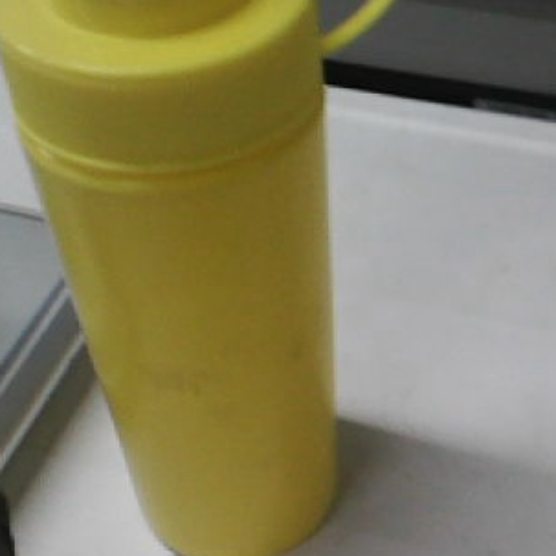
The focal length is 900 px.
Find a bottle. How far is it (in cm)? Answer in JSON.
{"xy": [156, 19], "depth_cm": 15.1}
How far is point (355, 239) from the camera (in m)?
0.364
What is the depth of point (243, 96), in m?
0.155
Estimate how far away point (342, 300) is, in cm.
34.1
